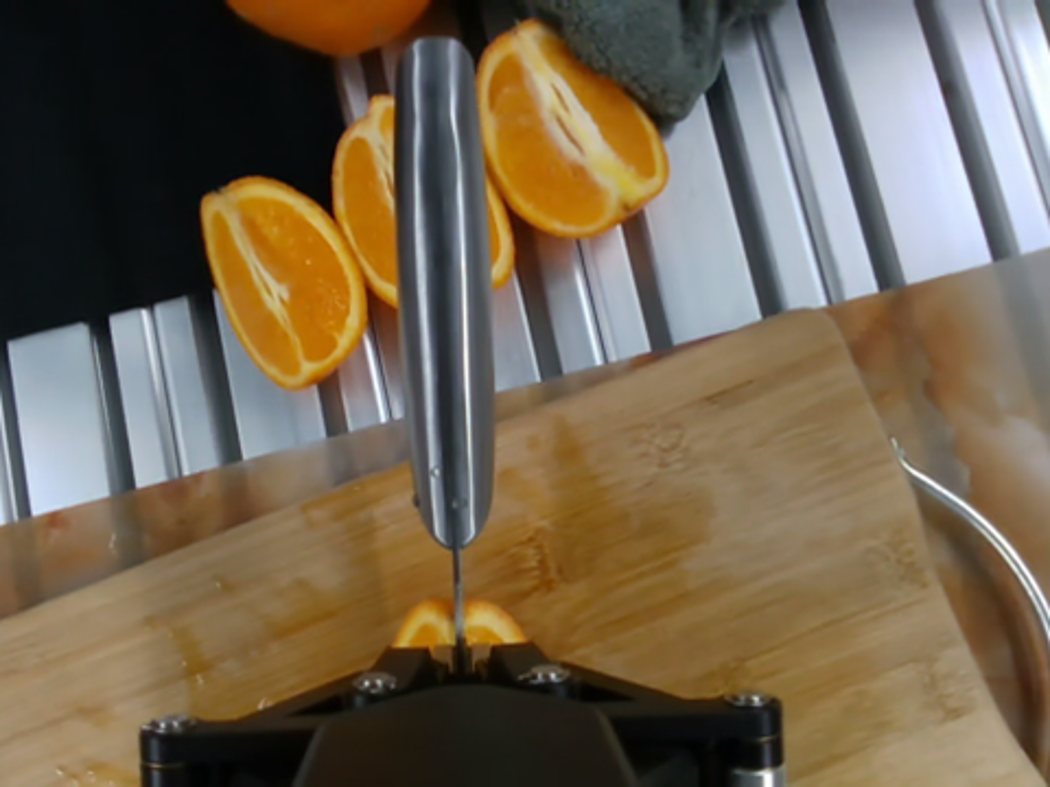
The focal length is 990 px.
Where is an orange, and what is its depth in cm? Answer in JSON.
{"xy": [289, 280], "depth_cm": 33.5}
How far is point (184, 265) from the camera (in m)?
0.369
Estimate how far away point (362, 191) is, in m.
0.339
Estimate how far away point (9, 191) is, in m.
0.379
